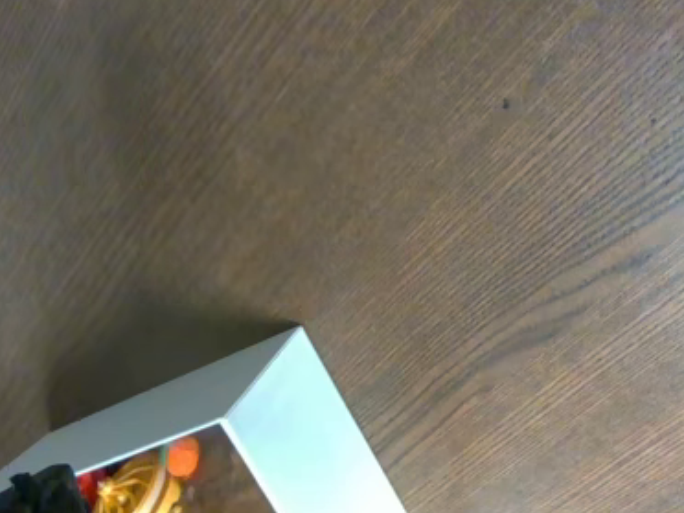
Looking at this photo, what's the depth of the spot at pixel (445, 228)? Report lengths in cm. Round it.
About 27 centimetres from the camera.
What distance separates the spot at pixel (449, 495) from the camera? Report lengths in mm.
I'd say 313 millimetres.
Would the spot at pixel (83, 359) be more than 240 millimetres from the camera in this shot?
yes
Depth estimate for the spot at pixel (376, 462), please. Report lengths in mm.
318 millimetres.
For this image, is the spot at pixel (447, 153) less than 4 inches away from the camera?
no
